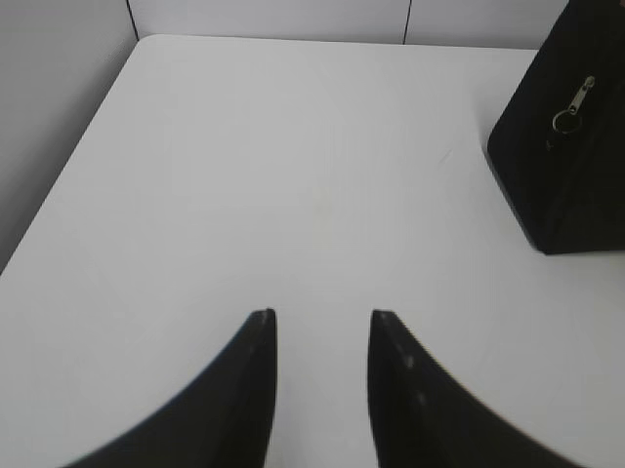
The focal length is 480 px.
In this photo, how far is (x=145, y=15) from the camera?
68.9 centimetres

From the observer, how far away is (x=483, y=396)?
1.150 feet

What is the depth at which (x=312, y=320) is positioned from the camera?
1.270ft

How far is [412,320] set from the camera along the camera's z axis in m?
0.39

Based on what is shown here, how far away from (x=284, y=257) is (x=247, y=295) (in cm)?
5.0

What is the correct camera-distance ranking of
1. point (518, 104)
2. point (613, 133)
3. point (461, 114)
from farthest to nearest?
point (461, 114) → point (518, 104) → point (613, 133)

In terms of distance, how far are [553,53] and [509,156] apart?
0.10m

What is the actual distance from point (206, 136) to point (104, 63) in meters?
0.21

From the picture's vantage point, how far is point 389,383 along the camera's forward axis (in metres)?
0.09

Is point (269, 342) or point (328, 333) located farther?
point (328, 333)

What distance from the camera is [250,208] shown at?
467mm

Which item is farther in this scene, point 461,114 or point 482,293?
point 461,114

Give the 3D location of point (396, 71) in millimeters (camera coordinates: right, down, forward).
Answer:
(113, -197, 648)

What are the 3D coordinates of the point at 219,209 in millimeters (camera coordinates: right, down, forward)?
(-90, -9, 465)

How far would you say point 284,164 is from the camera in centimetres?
51.2

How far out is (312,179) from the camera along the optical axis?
1.631 ft

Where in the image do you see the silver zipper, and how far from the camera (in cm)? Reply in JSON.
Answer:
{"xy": [576, 102], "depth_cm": 38.3}

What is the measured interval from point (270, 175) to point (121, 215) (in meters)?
0.15
